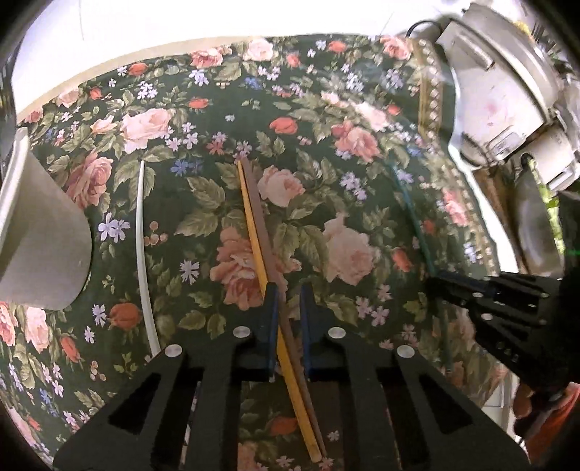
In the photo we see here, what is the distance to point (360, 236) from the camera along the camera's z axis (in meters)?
0.164

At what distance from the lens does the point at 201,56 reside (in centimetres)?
19.5

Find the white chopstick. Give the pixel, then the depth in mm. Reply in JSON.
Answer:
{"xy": [139, 232], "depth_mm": 126}

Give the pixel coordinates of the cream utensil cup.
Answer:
[39, 254]

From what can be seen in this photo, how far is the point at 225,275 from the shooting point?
5.30 inches

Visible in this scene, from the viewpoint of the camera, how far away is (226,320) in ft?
0.411

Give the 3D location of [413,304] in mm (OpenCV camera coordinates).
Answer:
(100, 58, 155)

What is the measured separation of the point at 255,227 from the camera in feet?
0.470

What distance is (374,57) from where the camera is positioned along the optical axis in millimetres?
221

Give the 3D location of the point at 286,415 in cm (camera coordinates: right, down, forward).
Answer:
(-0.2, 11.9, 10.9)

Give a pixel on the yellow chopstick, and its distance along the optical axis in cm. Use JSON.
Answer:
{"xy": [257, 250], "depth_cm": 13.9}

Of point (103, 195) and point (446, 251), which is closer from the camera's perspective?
point (103, 195)

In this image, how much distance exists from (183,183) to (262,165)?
0.063 meters

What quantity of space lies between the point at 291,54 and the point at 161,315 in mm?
320

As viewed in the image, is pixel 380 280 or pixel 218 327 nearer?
pixel 218 327

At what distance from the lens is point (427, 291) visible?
162mm

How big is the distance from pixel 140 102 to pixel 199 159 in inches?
4.59

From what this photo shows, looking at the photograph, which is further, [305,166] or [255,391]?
[305,166]

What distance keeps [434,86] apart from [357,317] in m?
0.325

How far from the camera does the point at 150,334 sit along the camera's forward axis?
0.349 ft

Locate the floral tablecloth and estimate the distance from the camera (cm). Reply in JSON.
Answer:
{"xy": [202, 120], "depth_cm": 17.3}
